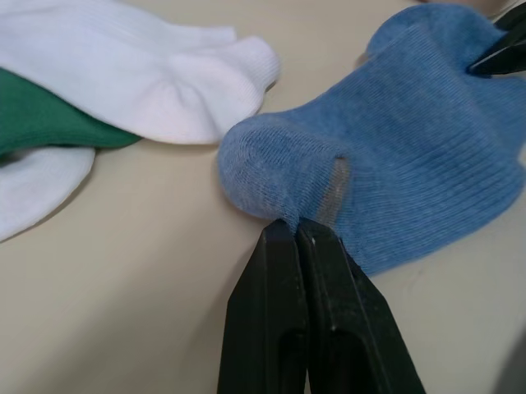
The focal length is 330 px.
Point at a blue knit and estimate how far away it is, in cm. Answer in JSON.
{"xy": [422, 137], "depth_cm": 12.5}
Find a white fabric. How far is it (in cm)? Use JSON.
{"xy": [140, 71], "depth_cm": 13.6}
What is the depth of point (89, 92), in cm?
12.5
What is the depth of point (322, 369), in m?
0.060
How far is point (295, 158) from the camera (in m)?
0.104
